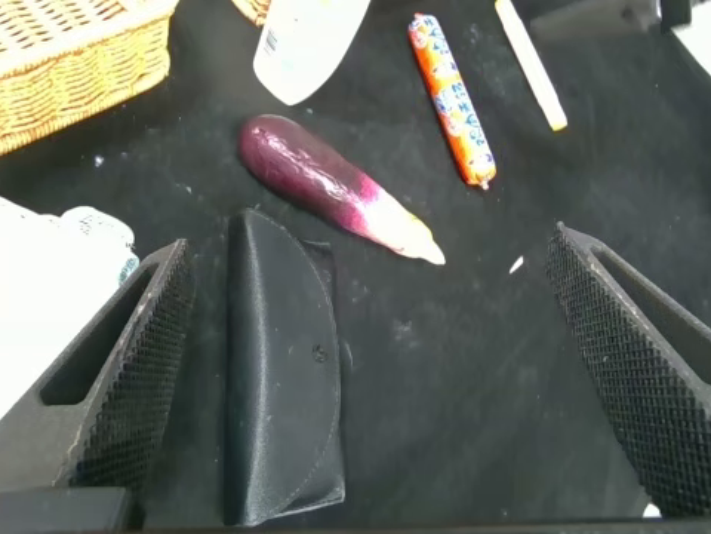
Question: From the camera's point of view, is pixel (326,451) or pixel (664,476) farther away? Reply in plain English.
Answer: Looks like pixel (326,451).

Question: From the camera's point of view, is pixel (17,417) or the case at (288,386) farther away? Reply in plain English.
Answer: Looks like the case at (288,386).

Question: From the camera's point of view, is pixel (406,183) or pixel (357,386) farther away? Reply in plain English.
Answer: Looks like pixel (406,183).

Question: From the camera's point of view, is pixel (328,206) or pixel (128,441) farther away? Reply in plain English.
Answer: Looks like pixel (328,206).

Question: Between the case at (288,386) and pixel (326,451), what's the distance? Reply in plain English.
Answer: I get 44 mm.

